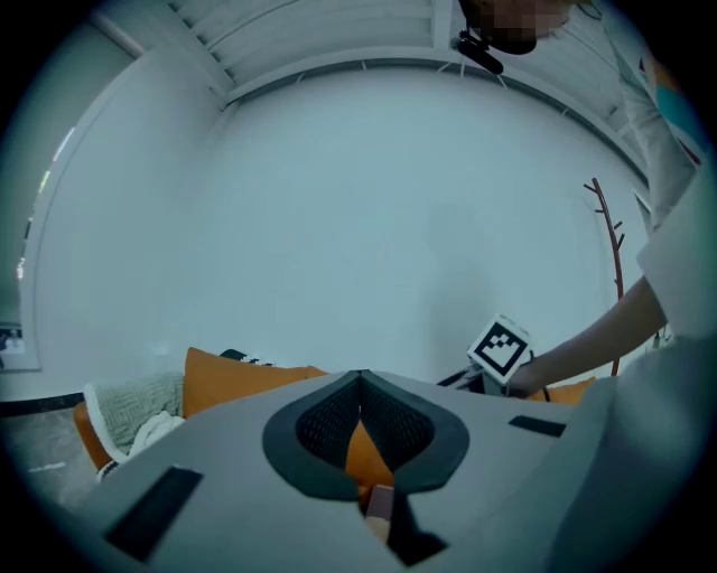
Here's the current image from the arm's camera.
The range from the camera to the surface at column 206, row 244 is 74.1 centimetres.
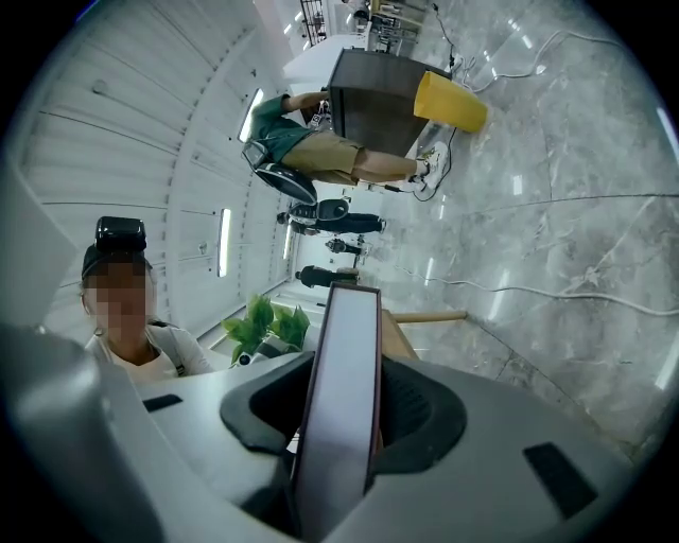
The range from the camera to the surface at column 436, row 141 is 83.8 centimetres.
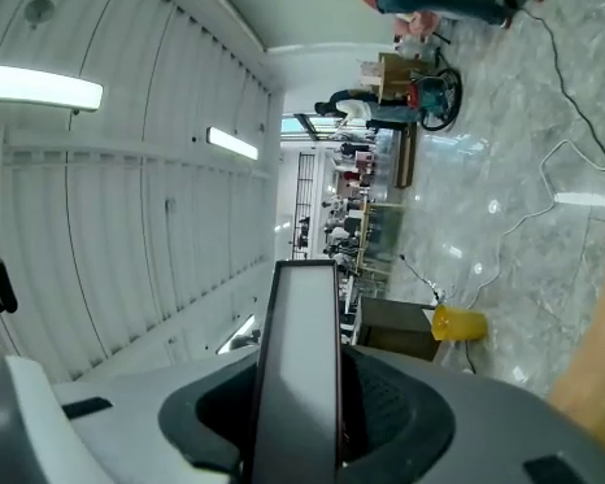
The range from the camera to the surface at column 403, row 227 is 330.9 centimetres.
